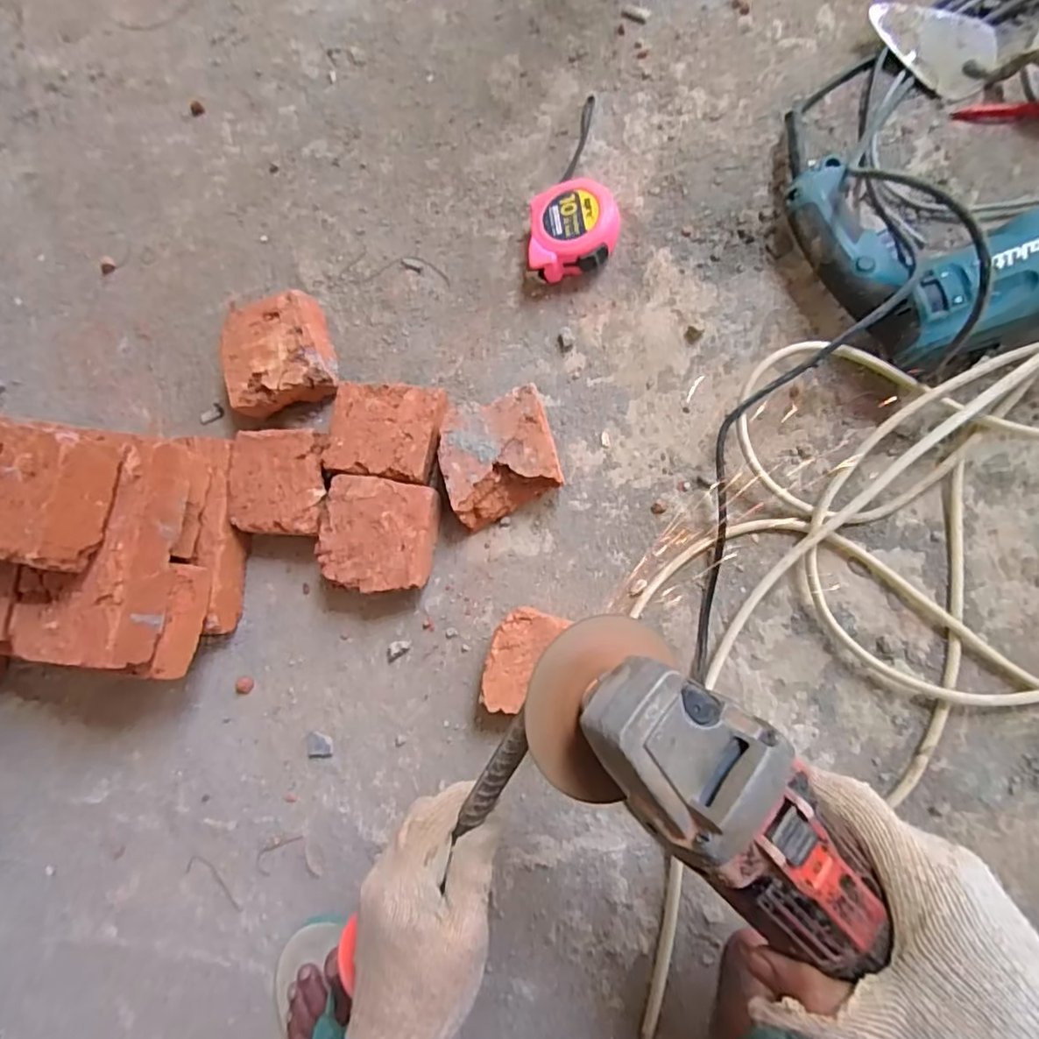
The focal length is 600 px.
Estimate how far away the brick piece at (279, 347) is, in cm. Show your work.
Endpoints: (221, 372), (330, 338)
Physical size ≈ 12.3 cm
Apparent size = sqrt((330 - 221)^2 + (372 - 338)^2) = 114 px
Distance from the camera = focal length * physical size / apparent size = 600 * 12.3 / 114 = 64.7 cm
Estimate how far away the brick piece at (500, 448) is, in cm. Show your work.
Endpoints: (465, 403), (500, 520)
Physical size ≈ 11.9 cm
Apparent size = sqrt((500 - 465)^2 + (520 - 403)^2) = 122 px
Distance from the camera = focal length * physical size / apparent size = 600 * 11.9 / 122 = 58.5 cm
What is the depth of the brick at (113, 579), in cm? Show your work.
Endpoints: (131, 439), (86, 668)
Physical size ≈ 20.6 cm
Apparent size = sqrt((131 - 86)^2 + (668 - 439)^2) = 233 px
Distance from the camera = focal length * physical size / apparent size = 600 * 20.6 / 233 = 53.0 cm
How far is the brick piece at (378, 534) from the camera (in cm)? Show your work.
Endpoints: (318, 534), (438, 534)
Physical size ≈ 11.9 cm
Apparent size = 438 - 318 = 120 px
Distance from the camera = focal length * physical size / apparent size = 600 * 11.9 / 120 = 59.5 cm
